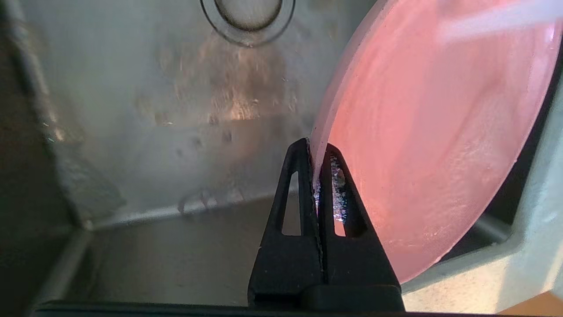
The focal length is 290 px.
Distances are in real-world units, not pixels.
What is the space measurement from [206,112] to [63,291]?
24.5 cm

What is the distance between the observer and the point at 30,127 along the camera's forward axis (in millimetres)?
285

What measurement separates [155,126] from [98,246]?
170 millimetres

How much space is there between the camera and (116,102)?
32.8 cm

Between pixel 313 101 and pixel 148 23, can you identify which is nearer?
pixel 148 23

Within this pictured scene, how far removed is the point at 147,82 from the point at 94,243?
0.21m

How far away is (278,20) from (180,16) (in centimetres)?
12.0

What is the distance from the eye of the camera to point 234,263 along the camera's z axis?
1.111 feet

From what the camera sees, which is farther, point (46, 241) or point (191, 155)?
point (191, 155)

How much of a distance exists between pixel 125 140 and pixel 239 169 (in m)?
0.15

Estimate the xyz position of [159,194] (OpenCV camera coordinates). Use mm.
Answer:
(-165, 43, 381)

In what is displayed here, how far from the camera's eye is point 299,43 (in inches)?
15.35

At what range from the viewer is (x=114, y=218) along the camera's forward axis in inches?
14.50

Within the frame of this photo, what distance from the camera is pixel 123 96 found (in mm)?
329

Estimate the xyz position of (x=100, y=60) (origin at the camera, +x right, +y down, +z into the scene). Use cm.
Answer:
(-19.8, -11.0, 30.9)

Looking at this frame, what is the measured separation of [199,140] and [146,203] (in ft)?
0.36

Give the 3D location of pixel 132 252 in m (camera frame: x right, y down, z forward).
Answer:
(-0.186, 0.112, 0.353)

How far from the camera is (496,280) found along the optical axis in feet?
1.11

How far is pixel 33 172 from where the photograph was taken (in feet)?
0.92

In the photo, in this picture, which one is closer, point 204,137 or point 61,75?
point 61,75

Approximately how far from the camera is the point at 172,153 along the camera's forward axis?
37.1cm
